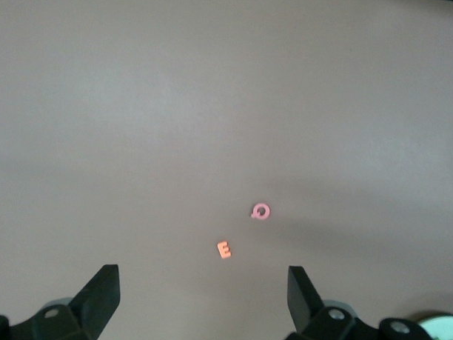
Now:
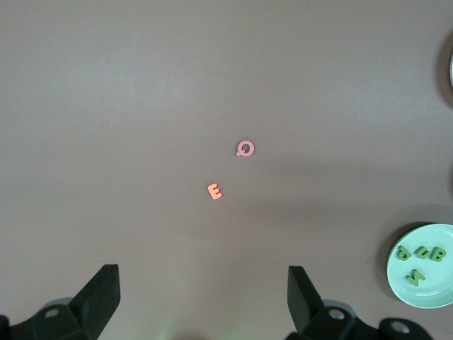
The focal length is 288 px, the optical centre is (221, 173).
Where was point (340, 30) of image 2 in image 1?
[371, 107]
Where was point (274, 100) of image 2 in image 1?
[296, 167]
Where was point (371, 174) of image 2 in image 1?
[388, 254]
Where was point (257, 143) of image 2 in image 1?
[274, 207]
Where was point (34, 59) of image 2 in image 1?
[66, 98]
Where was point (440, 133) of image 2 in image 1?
out of view
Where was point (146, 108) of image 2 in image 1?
[167, 158]
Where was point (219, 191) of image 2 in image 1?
[228, 250]
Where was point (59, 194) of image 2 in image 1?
[68, 230]
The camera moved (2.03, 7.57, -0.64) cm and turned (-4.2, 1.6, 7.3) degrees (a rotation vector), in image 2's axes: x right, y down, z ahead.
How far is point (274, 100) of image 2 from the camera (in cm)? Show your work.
Match in image 1: (296, 167)
Lens distortion: small
Corrected for the turn = (296, 167) rotated by (4.2, -1.6, -7.3) degrees = (285, 137)
Disparity in y = 137 - 100 = 37 px
Pixels from centre = 137 - 173 = -36 px
Depth = (focal length · move down - pixels from centre · move ahead) / disparity = (288 · 7.57 - (-36) · (-0.64)) / 37 = (2180.16 - 23.04) / 37 = 2157.12 / 37 = 58.3 cm
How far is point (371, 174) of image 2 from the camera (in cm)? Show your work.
Match in image 1: (388, 254)
Lens distortion: small
Corrected for the turn = (388, 254) rotated by (4.2, -1.6, -7.3) degrees = (382, 210)
Disparity in y = 210 - 174 = 36 px
Pixels from centre = 210 - 173 = 37 px
Depth = (focal length · move down - pixels from centre · move ahead) / disparity = (288 · 7.57 - 37 · (-0.64)) / 36 = (2180.16 - (-23.68)) / 36 = 2203.84 / 36 = 61.2 cm
